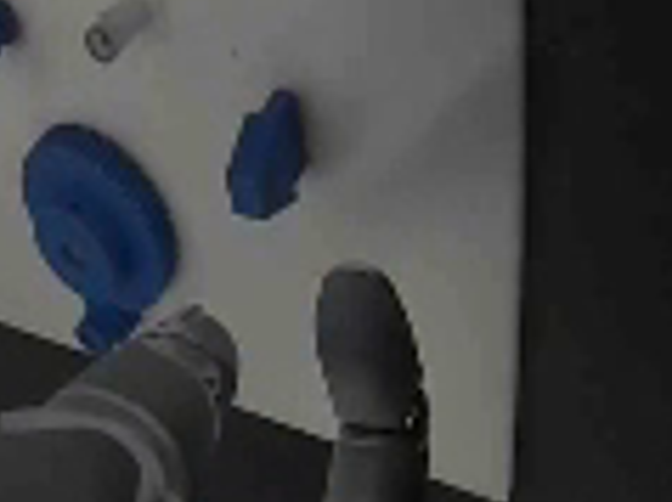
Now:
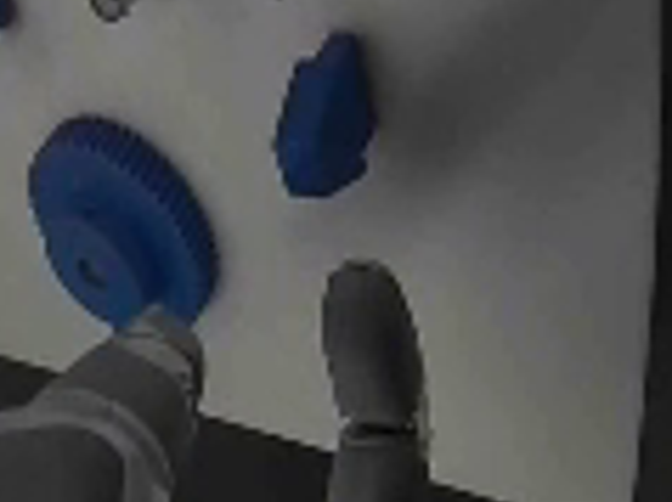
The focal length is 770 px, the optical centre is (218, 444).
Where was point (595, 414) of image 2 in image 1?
[479, 403]
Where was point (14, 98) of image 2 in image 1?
[13, 103]
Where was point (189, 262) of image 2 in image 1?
[153, 253]
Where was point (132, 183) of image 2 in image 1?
[111, 184]
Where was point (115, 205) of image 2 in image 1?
[96, 202]
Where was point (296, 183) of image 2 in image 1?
[242, 206]
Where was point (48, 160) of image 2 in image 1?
[39, 157]
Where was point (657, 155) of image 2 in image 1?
[521, 208]
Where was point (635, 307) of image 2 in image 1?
[506, 321]
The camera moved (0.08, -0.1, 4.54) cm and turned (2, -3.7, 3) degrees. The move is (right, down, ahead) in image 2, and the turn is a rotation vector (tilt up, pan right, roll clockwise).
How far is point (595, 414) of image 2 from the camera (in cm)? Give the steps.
Same point in image 1: (479, 403)
Lens distortion: too large to triangulate
Estimated depth ≈ 17.5 cm
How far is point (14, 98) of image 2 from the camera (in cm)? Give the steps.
Same point in image 1: (13, 103)
Lens distortion: too large to triangulate
Estimated depth ≈ 21.9 cm
